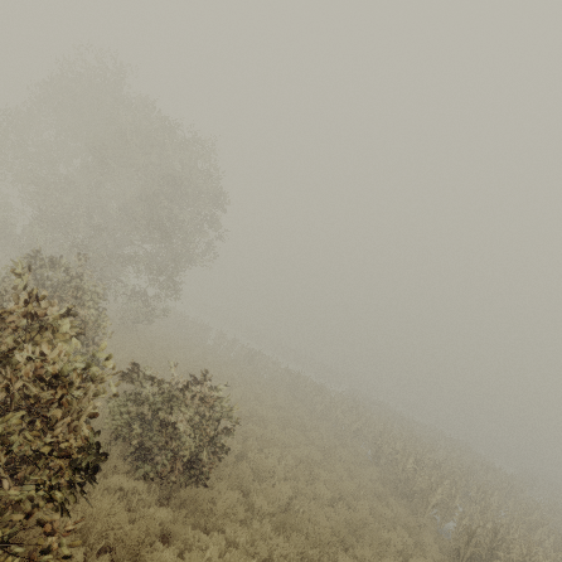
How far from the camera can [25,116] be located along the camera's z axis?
26.4 metres

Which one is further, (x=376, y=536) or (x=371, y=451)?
(x=371, y=451)

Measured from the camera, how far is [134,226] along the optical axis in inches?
809

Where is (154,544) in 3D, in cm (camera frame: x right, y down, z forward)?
(-222, 460, 729)

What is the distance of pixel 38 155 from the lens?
27.2 metres

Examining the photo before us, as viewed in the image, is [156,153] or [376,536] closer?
[376,536]

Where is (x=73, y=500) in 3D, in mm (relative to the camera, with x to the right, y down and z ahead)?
(-2425, 2556, 4836)

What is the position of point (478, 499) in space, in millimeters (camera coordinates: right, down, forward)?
(9218, 10196, 19543)

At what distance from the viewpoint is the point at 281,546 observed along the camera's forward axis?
8.91m

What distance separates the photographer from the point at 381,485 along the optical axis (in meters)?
16.4

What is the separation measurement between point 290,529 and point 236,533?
1.81 metres

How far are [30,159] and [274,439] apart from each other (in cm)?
2406

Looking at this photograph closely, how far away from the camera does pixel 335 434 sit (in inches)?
889

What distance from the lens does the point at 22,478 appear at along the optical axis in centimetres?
526

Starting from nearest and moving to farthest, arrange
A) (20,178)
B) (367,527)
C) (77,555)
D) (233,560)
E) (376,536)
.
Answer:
(77,555)
(233,560)
(376,536)
(367,527)
(20,178)

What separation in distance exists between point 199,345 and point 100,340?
18.1 m

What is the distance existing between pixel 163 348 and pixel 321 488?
12.8 metres

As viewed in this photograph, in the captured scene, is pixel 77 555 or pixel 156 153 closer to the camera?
pixel 77 555

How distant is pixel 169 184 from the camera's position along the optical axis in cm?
2002

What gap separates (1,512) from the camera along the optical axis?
5127 millimetres

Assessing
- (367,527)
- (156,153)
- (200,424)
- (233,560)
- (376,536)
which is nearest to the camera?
(233,560)
